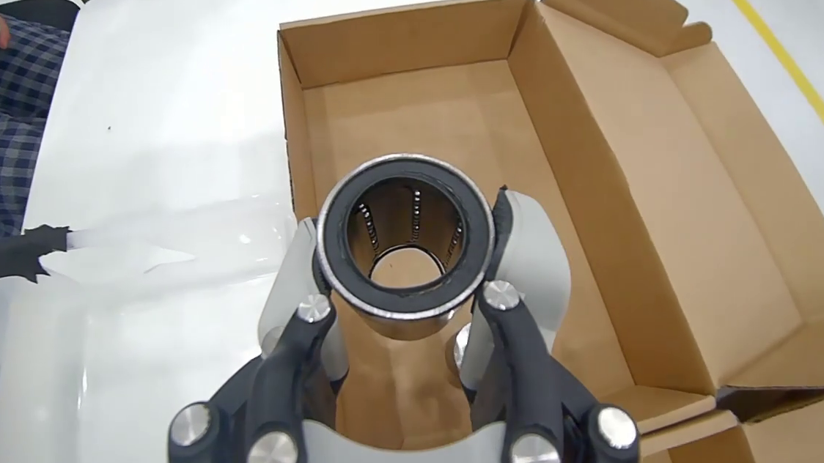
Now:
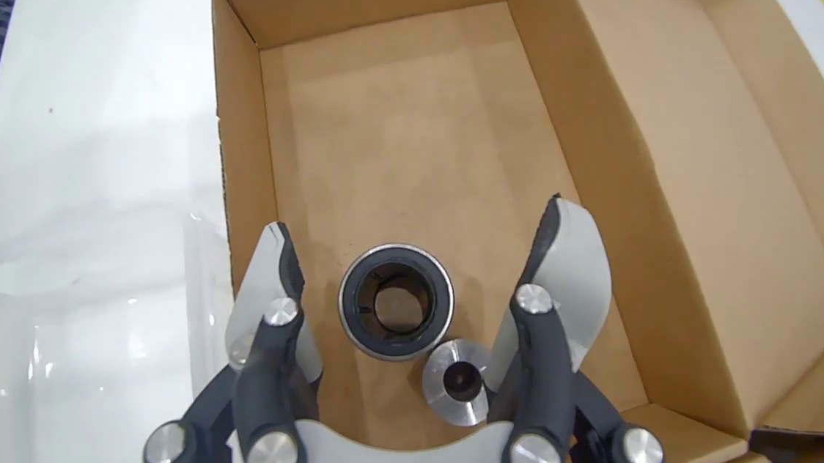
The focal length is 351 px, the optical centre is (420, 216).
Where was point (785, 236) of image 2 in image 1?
[738, 247]
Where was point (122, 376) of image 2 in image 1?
[169, 364]
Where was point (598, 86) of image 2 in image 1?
[583, 126]
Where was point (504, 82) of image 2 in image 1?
[507, 122]
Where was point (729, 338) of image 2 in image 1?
[691, 315]
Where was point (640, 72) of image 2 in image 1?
[614, 116]
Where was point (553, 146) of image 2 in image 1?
[547, 174]
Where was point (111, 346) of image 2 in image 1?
[160, 338]
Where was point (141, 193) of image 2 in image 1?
[194, 204]
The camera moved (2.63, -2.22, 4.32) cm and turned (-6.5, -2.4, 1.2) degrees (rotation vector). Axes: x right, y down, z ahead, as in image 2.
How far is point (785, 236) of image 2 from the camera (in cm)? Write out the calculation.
In image 1: (738, 247)
Lens distortion: too large to triangulate
Depth by eye ≈ 20.6 cm
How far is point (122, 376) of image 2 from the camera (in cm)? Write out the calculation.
In image 1: (169, 364)
Lens distortion: too large to triangulate
Depth by eye ≈ 21.2 cm
